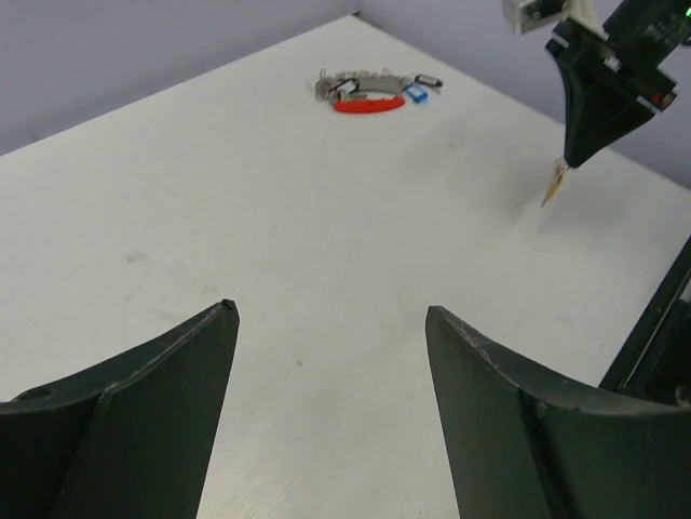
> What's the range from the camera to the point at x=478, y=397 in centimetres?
About 9.0 centimeters
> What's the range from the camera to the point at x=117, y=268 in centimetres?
About 45.5 centimeters
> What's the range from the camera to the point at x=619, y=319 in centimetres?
About 46.1 centimeters
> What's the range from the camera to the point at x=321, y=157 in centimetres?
About 58.5 centimeters
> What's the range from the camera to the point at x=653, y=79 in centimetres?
About 33.4 centimeters
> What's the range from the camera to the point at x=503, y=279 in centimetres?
About 48.2 centimeters
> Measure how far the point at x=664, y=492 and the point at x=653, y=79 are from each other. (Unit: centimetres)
About 39.9 centimeters
